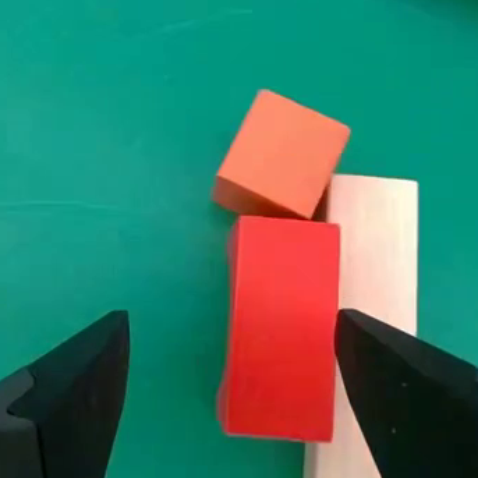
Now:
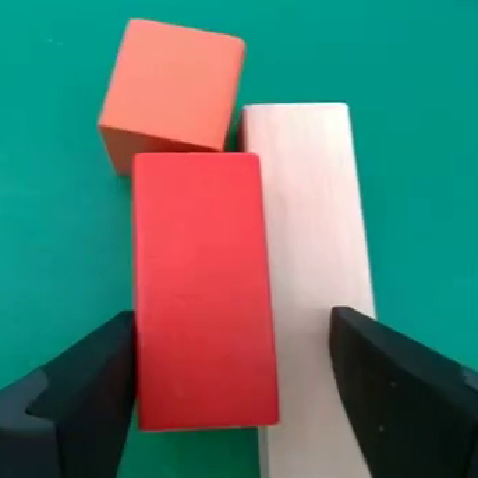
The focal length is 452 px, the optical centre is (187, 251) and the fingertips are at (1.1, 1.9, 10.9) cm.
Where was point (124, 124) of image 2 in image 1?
[237, 179]
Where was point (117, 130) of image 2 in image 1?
[230, 182]
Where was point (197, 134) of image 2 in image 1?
[294, 200]
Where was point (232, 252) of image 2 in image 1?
[309, 306]
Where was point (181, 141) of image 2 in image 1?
[281, 204]
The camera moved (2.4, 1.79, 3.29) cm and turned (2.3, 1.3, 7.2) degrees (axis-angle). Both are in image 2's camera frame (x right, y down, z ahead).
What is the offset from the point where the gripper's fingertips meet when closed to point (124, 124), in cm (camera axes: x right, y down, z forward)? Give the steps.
Match in image 1: (237, 179)
Lens distortion: small
With the camera's turn undone = (237, 179) rotated by (-2.3, -1.3, -7.2) degrees = (218, 193)
Shift in x = 218 - 124 = 94 px
Pixels from centre = 218 - 187 = 31 px
Depth = (focal length * move right - pixels from centre * move ahead) / shift = (452 * 2.4 - 31 * 3.29) / 94 = (1084.8 - 101.99) / 94 = 982.81 / 94 = 10.5 cm
Right of the camera = (x - centre x) * depth / focal length = (124 - 187) * 10.5 / 452 = -1.5 cm
Down from the camera = (y - centre y) * depth / focal length = (124 - 251) * 10.5 / 452 = -3.0 cm
From the fingertips = (right, down, depth) - fingertips = (-1.5, -3.0, 10.5) - (1.1, 1.9, 10.9) = (-2.6, -4.9, -0.4) cm
Is that point where the fingertips would close? no
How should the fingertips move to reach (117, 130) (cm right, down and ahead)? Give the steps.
Match in image 1: (230, 182)
Lens distortion: small
With the camera's turn undone = (230, 182) rotated by (-2.3, -1.3, -7.2) degrees = (212, 196)
Shift in x = 212 - 117 = 95 px
Pixels from centre = 212 - 187 = 25 px
Depth = (focal length * move right - pixels from centre * move ahead) / shift = (452 * 2.4 - 25 * 3.29) / 95 = (1084.8 - 82.25) / 95 = 1002.55 / 95 = 10.6 cm
Right of the camera = (x - centre x) * depth / focal length = (117 - 187) * 10.6 / 452 = -1.6 cm
Down from the camera = (y - centre y) * depth / focal length = (130 - 251) * 10.6 / 452 = -2.8 cm
From the fingertips = (right, down, depth) - fingertips = (-1.6, -2.8, 10.6) - (1.1, 1.9, 10.9) = (-2.7, -4.7, -0.3) cm
Is that point where the fingertips would close? no
